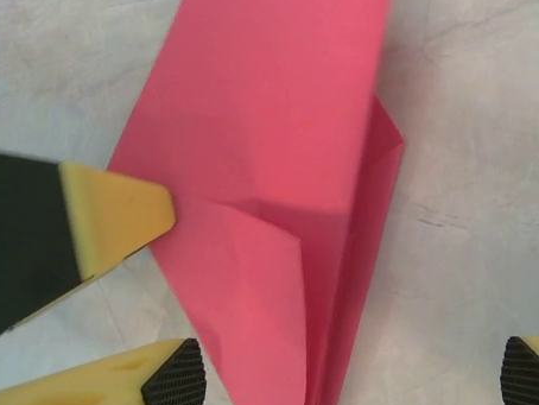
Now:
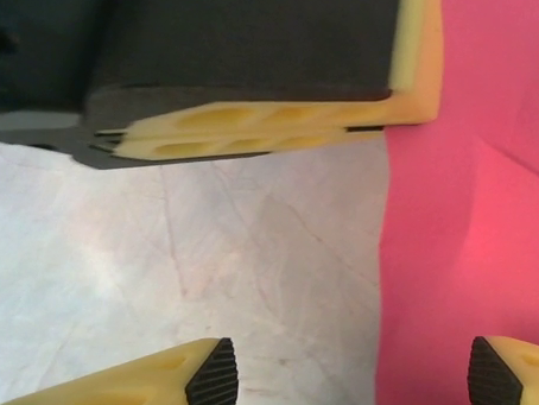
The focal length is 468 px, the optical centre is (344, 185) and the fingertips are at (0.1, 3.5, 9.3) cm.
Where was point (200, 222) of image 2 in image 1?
[133, 314]
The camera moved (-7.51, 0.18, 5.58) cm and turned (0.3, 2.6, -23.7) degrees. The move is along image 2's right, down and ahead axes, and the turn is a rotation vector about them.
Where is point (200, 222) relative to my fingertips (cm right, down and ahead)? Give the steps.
Same point in image 1: (133, 314)
Lens distortion: small
Corrected for the turn = (133, 314) rotated by (-0.3, -2.6, 23.7) degrees = (71, 217)
Shift in x = 71 - 200 = -129 px
Pixels from centre = 71 - 344 = -273 px
Depth = (focal length * move right - pixels from centre * move ahead) / shift = (468 * (-7.51) - (-273) * 5.58) / (-129) = (-3514.68 - (-1523.34)) / (-129) = -1991.34 / (-129) = 15.4 cm
Right of the camera = (x - centre x) * depth / focal length = (200 - 344) * 15.4 / 468 = -4.7 cm
Down from the camera = (y - centre y) * depth / focal length = (222 - 185) * 15.4 / 468 = 1.2 cm
From the fingertips = (right, down, depth) - fingertips = (-4.7, 1.2, 15.4) - (0.1, 3.5, 9.3) = (-4.8, -2.3, 6.1) cm
Between the fingers? no
